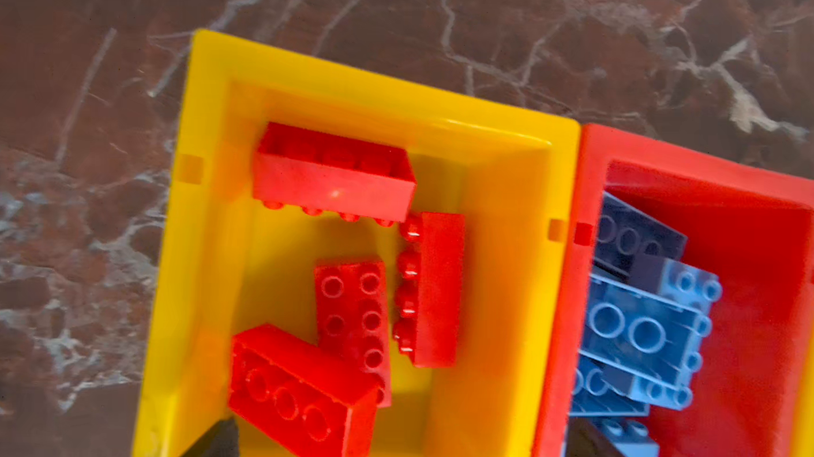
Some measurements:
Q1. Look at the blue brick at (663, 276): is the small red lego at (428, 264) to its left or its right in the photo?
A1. left

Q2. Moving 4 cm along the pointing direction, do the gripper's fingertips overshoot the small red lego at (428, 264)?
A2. nope

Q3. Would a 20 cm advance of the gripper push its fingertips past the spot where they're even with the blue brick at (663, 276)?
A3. yep

